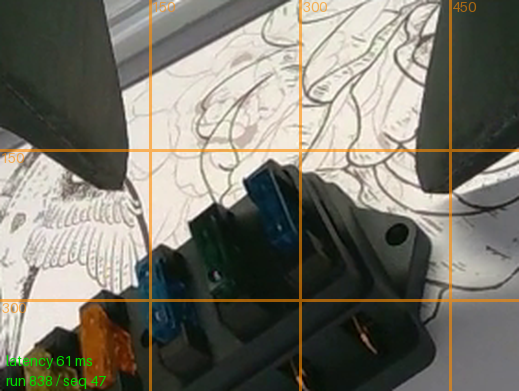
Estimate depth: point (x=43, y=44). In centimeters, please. 9.8
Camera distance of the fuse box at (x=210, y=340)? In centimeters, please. 13.9
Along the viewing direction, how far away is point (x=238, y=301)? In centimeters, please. 13.3
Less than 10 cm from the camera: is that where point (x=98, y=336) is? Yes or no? No.
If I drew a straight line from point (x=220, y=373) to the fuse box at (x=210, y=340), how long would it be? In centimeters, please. 0.7
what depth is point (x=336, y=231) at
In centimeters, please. 13.8
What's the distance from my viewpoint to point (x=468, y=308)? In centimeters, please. 14.1
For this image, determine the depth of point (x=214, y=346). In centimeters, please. 13.8
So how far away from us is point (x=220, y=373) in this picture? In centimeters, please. 13.7
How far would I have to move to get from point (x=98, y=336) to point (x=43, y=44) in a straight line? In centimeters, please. 7.1
